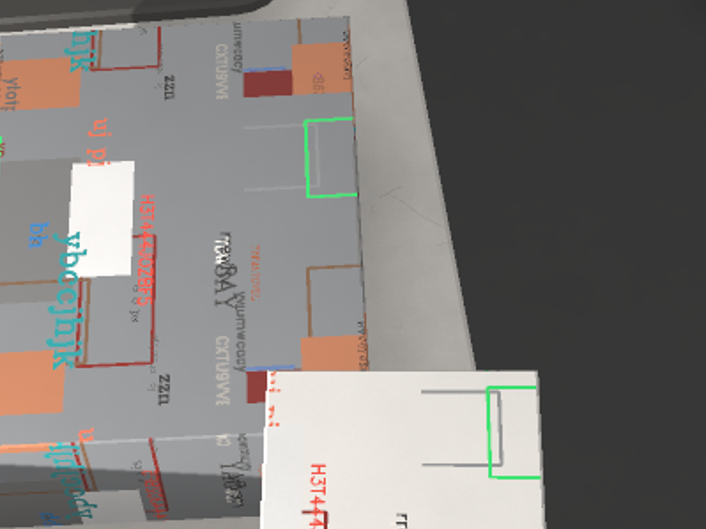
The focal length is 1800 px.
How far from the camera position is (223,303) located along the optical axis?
0.693 meters

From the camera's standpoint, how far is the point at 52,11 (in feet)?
2.817

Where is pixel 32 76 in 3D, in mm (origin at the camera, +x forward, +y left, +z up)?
(762, 136, 79)

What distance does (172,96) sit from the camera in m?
0.753

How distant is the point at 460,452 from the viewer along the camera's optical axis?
492mm

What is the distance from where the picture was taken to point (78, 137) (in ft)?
2.435

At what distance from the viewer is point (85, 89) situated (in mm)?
757

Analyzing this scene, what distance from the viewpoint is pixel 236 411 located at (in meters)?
0.665

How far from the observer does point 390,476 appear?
48.8 cm

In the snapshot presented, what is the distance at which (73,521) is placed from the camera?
709 millimetres
